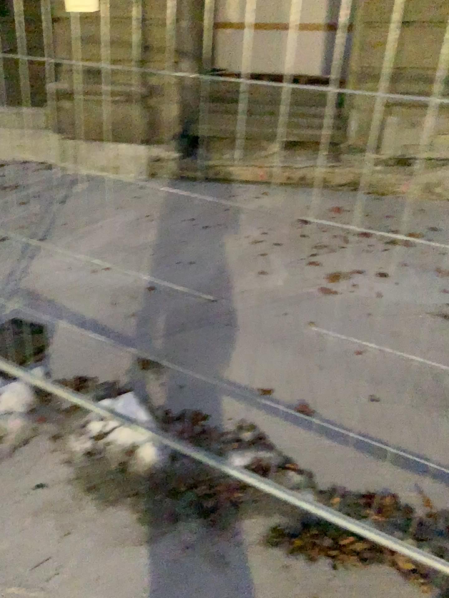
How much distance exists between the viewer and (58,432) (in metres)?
2.08

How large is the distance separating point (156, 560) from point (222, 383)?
1.02 metres

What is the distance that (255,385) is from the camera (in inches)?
97.8

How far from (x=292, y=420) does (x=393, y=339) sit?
3.59ft

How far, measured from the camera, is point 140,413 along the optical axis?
7.14 feet

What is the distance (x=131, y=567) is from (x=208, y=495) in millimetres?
376

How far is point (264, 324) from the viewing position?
3092 mm

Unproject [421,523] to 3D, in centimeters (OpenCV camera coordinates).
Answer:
(70, 82, 176)

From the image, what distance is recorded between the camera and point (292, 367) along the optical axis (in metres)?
2.68

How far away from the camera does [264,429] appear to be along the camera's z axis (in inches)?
85.7

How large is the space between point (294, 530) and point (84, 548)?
2.31ft

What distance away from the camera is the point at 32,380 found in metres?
2.12

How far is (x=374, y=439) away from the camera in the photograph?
216 cm

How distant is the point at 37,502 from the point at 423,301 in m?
2.79

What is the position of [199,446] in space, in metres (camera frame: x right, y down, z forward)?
(-0.10, 0.63, 2.01)

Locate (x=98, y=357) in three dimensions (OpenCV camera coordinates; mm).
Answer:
(-674, 350, 2658)

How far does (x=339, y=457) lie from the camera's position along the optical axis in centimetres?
204

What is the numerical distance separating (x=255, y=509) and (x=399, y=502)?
553 millimetres
